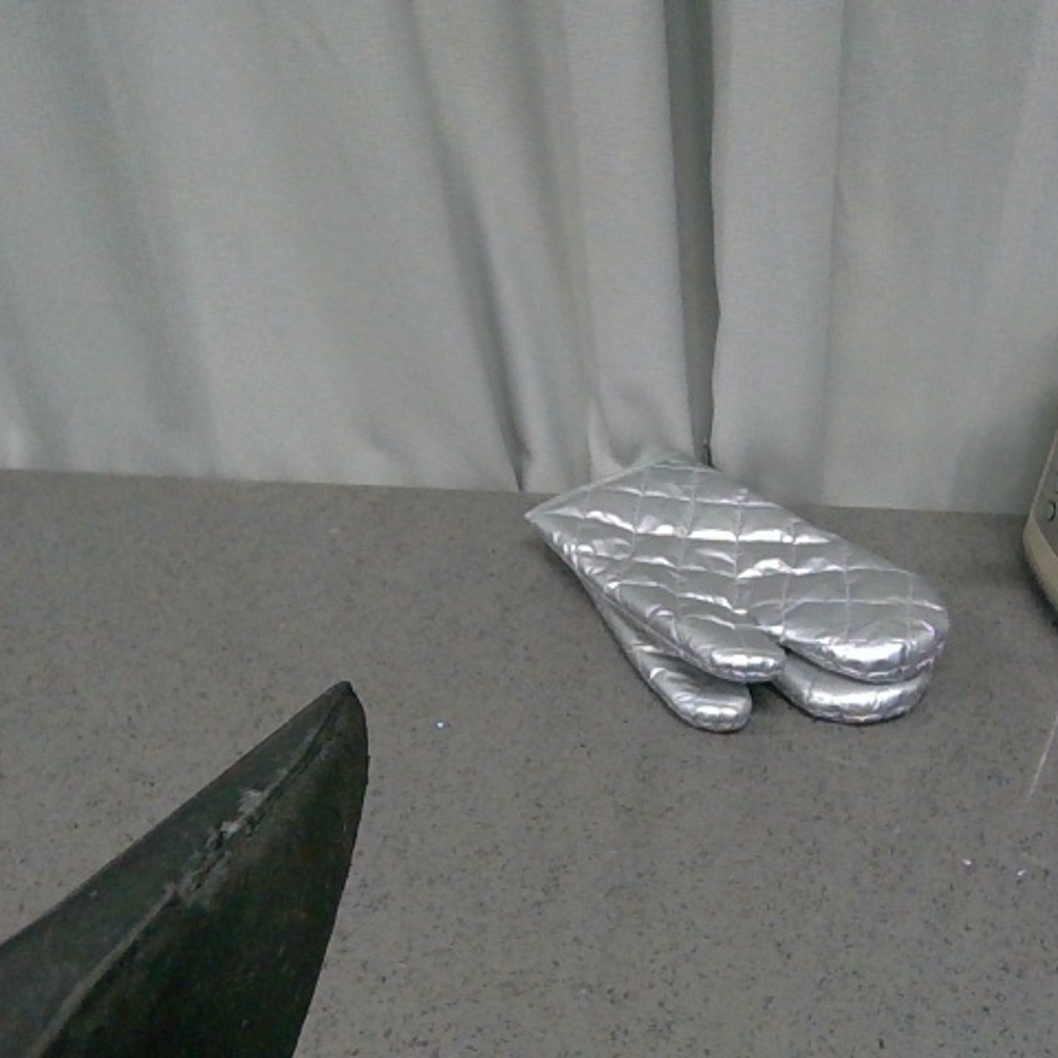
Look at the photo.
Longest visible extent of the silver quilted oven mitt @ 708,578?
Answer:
27.9 cm.
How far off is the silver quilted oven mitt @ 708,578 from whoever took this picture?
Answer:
56.0 cm.
